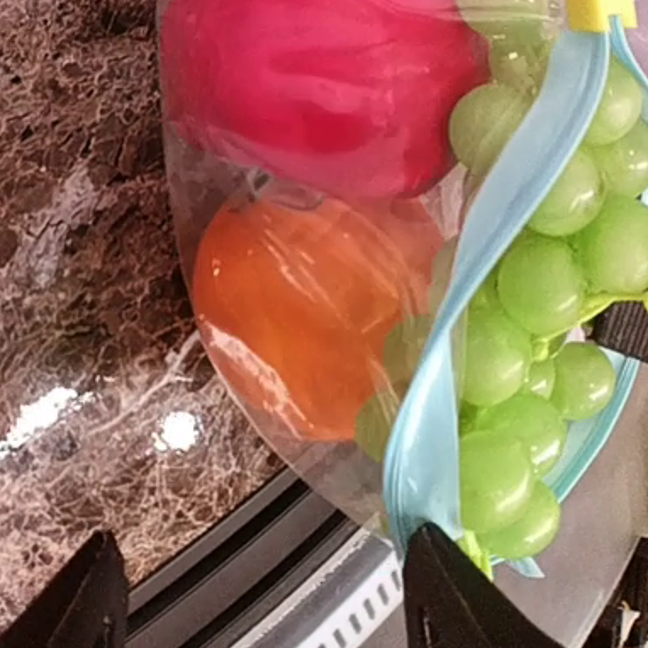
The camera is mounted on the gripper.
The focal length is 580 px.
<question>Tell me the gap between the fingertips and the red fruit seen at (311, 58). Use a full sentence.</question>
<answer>The distance from the fingertips to the red fruit seen at (311, 58) is 9.2 cm.</answer>
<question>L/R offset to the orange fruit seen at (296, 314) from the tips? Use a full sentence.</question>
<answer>The off-center distance of the orange fruit seen at (296, 314) from the gripper centerline is 0.6 cm to the right.</answer>
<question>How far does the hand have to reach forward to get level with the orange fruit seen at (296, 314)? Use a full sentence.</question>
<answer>The approach-axis offset between the TCP and the orange fruit seen at (296, 314) is 4.4 cm.</answer>
